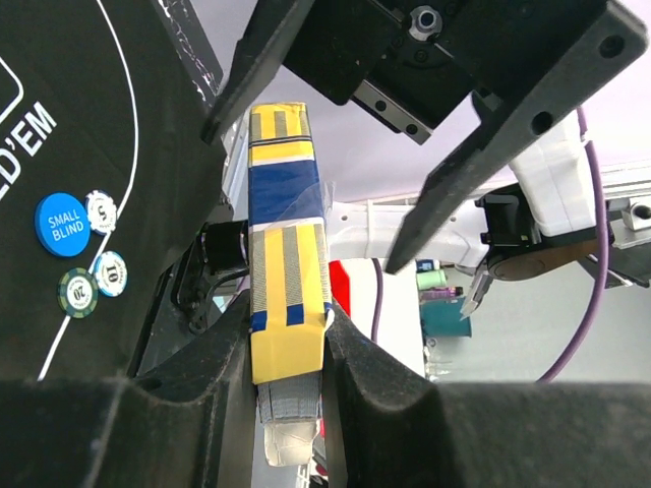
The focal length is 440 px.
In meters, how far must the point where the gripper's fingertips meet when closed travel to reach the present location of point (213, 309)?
0.436

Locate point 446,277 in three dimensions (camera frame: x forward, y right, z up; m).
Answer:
(2.889, 0.771, -0.214)

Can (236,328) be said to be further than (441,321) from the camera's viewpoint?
No

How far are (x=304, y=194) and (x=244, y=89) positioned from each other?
60mm

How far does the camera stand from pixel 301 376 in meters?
0.112

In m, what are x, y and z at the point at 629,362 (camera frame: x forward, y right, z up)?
(2.558, 1.703, -0.667)

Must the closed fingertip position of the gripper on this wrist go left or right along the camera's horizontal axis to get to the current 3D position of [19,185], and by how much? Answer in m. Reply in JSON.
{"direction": "left", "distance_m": 0.207}

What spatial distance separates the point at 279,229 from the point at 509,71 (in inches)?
5.43

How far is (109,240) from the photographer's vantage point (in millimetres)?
384

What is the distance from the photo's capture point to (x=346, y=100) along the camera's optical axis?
0.222m

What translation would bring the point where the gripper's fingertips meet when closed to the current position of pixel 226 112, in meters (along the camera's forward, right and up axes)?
(0.011, -0.024, 0.068)

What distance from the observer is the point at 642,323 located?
103.69 inches

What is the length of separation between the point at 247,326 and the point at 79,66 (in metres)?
0.375

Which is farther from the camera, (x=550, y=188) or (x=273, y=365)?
(x=550, y=188)

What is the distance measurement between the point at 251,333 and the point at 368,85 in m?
0.162

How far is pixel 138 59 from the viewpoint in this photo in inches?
18.21

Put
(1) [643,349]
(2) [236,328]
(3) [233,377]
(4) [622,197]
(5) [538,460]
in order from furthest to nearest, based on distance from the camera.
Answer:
1. (1) [643,349]
2. (4) [622,197]
3. (2) [236,328]
4. (3) [233,377]
5. (5) [538,460]

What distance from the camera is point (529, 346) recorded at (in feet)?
8.992

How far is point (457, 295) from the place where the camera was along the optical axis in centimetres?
286.4

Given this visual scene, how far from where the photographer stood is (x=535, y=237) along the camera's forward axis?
18.60 inches

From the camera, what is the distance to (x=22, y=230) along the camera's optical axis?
0.297 m

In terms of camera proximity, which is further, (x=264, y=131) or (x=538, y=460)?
(x=264, y=131)

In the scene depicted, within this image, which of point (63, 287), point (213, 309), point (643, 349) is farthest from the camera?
point (643, 349)

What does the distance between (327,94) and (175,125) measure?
1.159 ft

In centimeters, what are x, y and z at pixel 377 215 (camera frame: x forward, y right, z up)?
(49.9, 5.8, 3.2)

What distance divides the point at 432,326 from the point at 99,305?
2652mm

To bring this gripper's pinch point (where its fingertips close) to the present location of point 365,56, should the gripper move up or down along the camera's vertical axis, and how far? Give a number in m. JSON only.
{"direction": "up", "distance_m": 0.106}
